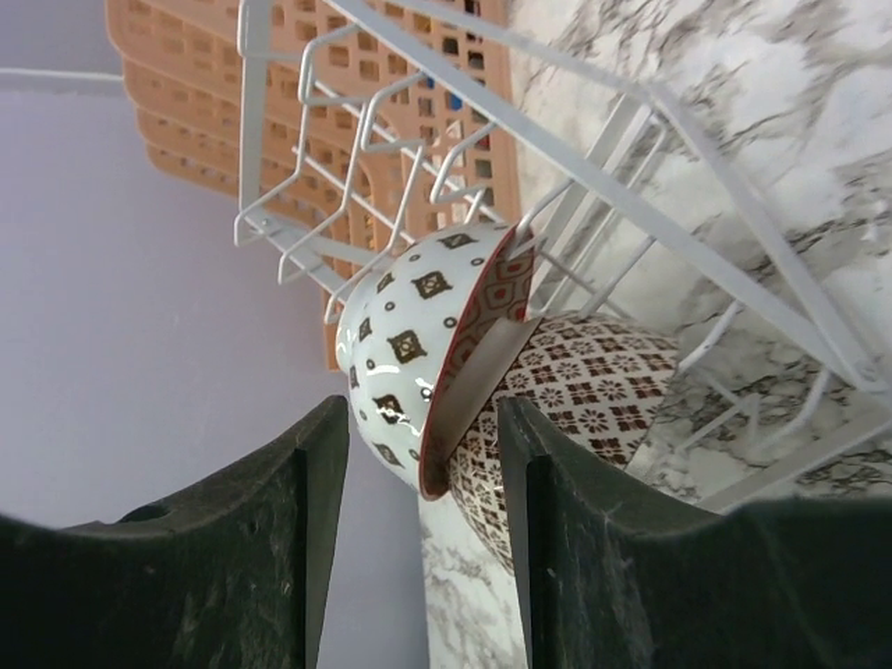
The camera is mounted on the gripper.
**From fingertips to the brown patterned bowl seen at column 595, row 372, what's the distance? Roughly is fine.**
7 centimetres.

